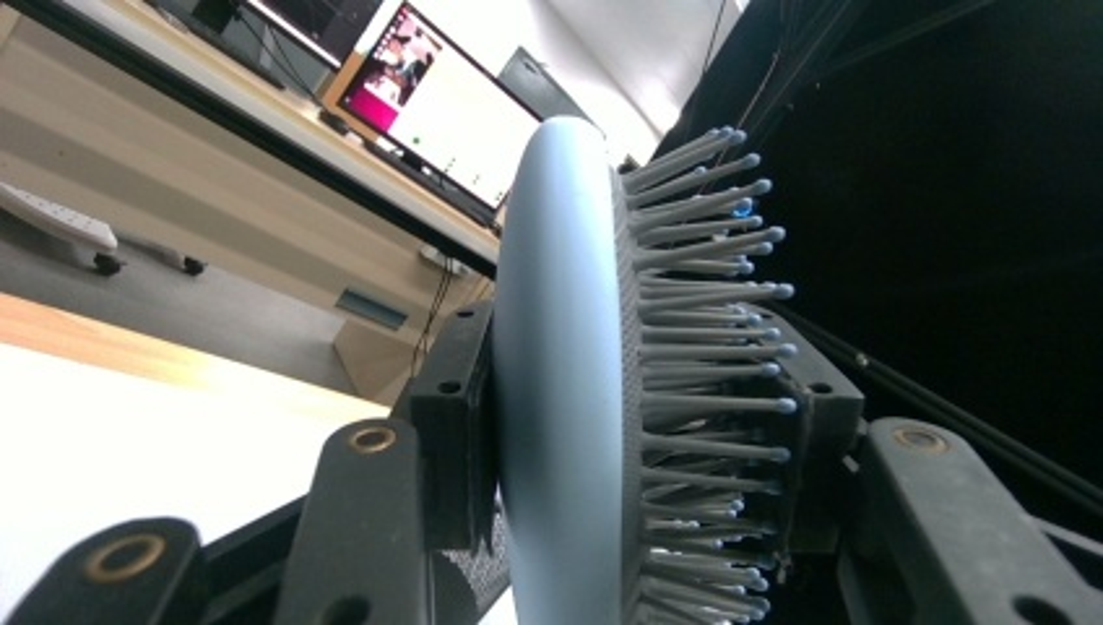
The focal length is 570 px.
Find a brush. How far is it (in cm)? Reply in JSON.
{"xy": [641, 352], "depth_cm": 8.7}
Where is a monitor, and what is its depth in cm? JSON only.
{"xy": [414, 97], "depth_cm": 171.4}
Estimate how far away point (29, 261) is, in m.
1.470
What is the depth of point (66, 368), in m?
0.328
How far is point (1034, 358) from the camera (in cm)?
107.8
